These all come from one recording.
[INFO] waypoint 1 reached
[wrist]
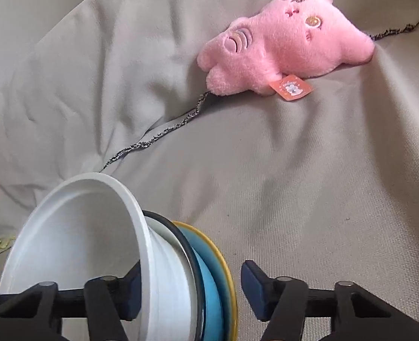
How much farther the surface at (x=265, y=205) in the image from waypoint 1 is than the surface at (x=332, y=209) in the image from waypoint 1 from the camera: 4 centimeters.
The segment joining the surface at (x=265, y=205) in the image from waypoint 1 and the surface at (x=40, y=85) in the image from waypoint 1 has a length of 45 centimeters.
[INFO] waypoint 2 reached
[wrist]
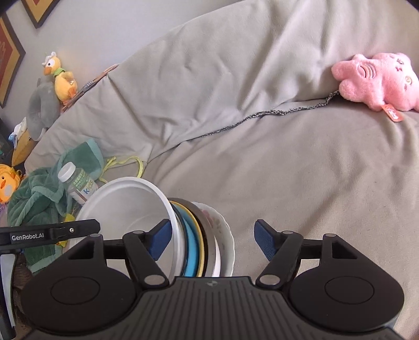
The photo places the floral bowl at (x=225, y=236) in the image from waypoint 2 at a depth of 23 centimeters.
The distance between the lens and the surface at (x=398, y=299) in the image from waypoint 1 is 13 centimeters.
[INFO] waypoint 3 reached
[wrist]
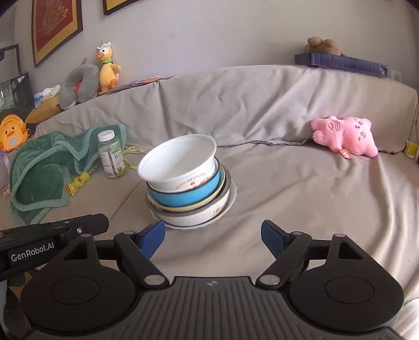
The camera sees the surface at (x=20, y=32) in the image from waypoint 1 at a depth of 56 centimeters.
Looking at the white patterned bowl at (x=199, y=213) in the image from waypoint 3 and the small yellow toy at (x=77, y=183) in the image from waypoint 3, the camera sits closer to the white patterned bowl.
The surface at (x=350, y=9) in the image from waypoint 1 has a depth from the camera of 37 centimeters.
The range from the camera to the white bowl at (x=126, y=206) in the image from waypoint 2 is 19 centimeters.
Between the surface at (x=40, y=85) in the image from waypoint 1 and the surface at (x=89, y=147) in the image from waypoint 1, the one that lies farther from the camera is the surface at (x=89, y=147) in the image from waypoint 1.
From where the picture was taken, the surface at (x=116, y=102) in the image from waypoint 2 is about 52 centimeters away.
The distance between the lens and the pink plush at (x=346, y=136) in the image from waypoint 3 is 51 centimeters.
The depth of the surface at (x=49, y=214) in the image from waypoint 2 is 51 centimeters.
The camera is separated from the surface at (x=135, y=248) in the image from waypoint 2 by 8 centimeters.
